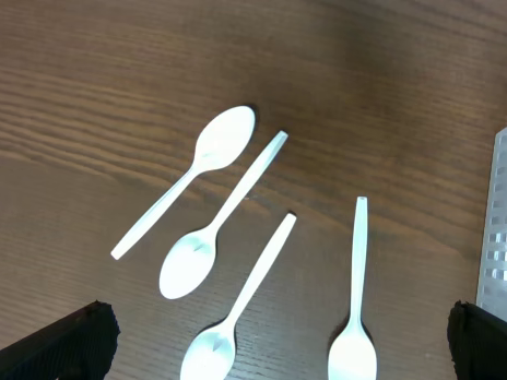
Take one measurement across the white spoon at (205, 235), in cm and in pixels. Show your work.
True size ≈ 15.1 cm
Opposite edges: (166, 296), (266, 145)
Size in pixels = sqrt((266 - 166)^2 + (296 - 145)^2) = 181 px
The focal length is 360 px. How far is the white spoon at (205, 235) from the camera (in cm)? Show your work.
Distance from the camera = focal length * true size / size in pixels = 360 * 15.1 / 181 = 30.0 cm
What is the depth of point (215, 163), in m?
0.302
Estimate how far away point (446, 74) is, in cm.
30.8
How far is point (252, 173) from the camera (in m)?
0.302
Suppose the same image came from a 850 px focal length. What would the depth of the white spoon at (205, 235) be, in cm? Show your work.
Distance from the camera = focal length * true size / size in pixels = 850 * 15.1 / 181 = 70.9 cm
